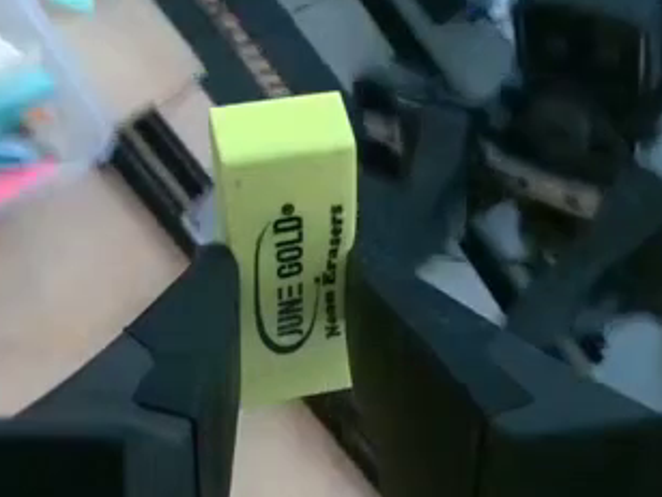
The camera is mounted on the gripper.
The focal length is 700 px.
> How wide should I open the fingers to get around the yellow eraser near column 280, row 138? In metres, please. Format: JSON
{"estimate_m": 0.018}
